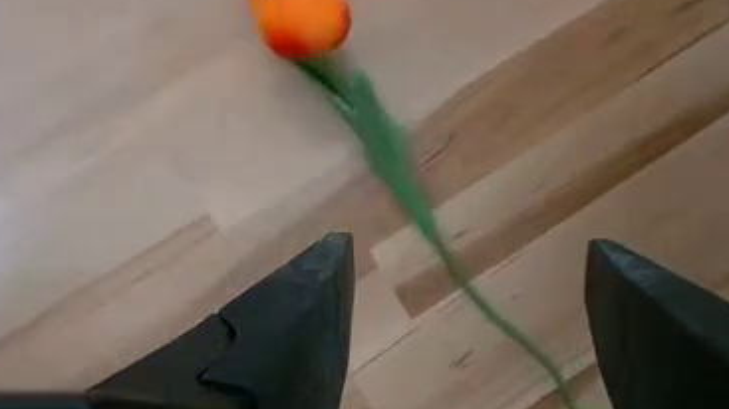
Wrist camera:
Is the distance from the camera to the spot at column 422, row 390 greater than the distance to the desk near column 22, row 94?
yes
